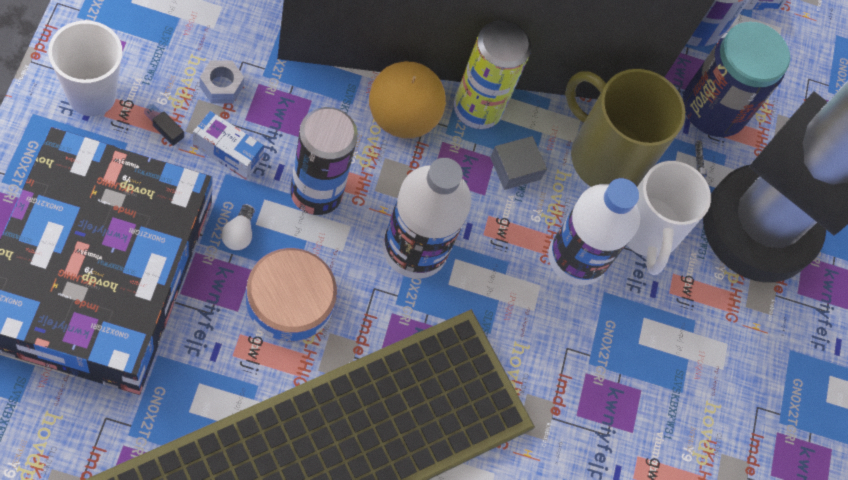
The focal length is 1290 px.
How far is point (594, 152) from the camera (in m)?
1.304
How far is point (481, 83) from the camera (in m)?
1.275
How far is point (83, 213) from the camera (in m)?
1.184
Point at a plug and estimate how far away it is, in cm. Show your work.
Position in the image: (164, 124)
Edges: (147, 107), (180, 140)
Apparent size = √((180 − 147)² + (140 − 107)²) = 47 px
Physical size ≈ 4.9 cm
Depth = focal length × physical size ÷ apparent size = 1290 × 4.9 ÷ 47 = 134.5 cm
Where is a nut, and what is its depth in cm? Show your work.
Position in the image: (221, 71)
Edges: (200, 82), (243, 82)
Apparent size = 243 − 200 = 43 px
Physical size ≈ 4.3 cm
Depth = focal length × physical size ÷ apparent size = 1290 × 4.3 ÷ 43 = 129.0 cm
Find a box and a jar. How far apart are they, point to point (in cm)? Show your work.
Box: at (228, 145), depth ≈ 126.6 cm
Jar: at (736, 79), depth ≈ 130.3 cm
Difference across the image ≈ 51.1 cm
Depth difference = 130.3 − 126.6 = 3.7 cm
Total distance = √(difference across the image² + depth difference²) = √(51.1² + 3.7²) = 51.2 cm
